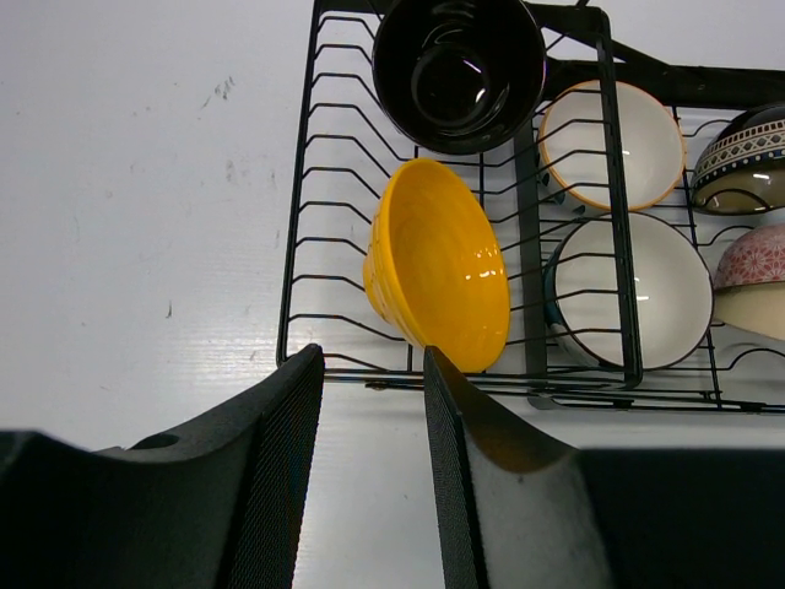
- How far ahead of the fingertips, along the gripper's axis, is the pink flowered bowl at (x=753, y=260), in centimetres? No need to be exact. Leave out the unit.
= 15
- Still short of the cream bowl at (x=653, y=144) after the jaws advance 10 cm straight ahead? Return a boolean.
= True
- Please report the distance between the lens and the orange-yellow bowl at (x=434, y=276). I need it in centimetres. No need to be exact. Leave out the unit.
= 30
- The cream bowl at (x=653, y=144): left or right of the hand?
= right
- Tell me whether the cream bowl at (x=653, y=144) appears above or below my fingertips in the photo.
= Above
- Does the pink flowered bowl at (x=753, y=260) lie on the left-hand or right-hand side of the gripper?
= right
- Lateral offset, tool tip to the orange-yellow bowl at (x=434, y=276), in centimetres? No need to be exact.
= right 3
